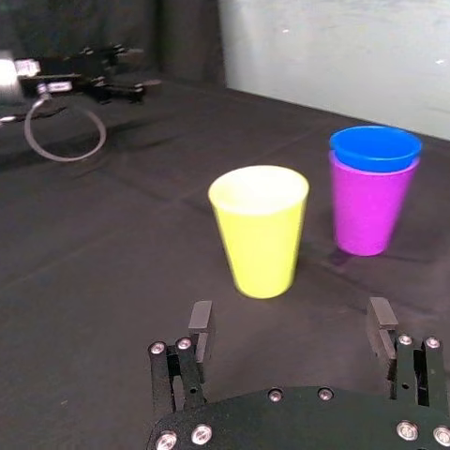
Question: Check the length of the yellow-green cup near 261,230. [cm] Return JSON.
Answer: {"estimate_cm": 9.6}

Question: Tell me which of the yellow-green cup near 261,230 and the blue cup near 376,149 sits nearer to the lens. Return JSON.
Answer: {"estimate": "yellow-green cup"}

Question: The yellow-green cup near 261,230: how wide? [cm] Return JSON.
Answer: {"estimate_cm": 5.5}

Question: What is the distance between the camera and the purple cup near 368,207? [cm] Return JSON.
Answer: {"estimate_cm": 26.9}

